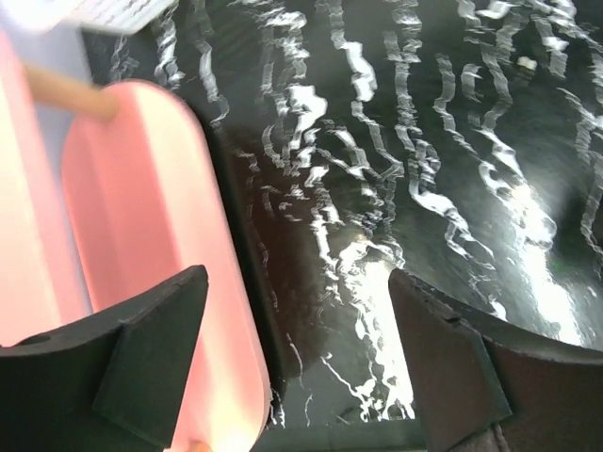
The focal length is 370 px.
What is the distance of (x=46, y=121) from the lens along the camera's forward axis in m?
0.389

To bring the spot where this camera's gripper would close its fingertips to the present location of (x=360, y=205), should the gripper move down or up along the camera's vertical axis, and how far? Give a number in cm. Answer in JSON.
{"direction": "up", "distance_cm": 4.0}

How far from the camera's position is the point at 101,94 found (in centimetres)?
34.7

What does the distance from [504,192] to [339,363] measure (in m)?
0.202

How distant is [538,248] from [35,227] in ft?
1.077

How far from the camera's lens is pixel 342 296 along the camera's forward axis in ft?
1.082

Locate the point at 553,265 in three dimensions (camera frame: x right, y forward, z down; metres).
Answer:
(0.189, 0.274, 0.027)

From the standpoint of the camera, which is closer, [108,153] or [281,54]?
[281,54]

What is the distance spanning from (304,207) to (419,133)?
117 mm

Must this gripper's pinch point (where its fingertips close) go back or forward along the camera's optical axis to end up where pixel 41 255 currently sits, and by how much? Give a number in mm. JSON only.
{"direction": "forward", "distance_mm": 35}

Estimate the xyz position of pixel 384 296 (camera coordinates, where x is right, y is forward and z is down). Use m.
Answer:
(0.071, 0.317, 0.058)

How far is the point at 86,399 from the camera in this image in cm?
6.7

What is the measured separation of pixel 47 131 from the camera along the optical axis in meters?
0.391

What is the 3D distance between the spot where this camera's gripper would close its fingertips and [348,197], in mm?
185

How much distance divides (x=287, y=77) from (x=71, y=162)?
0.817 feet

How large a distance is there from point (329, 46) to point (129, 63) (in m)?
0.223

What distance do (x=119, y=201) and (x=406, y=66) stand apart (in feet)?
0.983

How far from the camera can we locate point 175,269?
352 millimetres

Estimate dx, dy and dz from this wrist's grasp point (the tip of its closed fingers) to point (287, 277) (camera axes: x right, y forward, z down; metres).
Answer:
(-0.012, 0.197, 0.026)

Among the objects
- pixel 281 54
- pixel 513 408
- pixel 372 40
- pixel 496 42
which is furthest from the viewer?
pixel 281 54

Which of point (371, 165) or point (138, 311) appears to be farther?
point (371, 165)

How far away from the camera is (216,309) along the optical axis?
0.340 metres

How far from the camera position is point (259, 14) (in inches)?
13.38

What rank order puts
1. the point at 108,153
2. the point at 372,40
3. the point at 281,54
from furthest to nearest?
the point at 108,153 → the point at 281,54 → the point at 372,40

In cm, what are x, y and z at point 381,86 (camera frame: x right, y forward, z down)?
(6.6, 30.8, -12.1)

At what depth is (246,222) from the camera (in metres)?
0.357
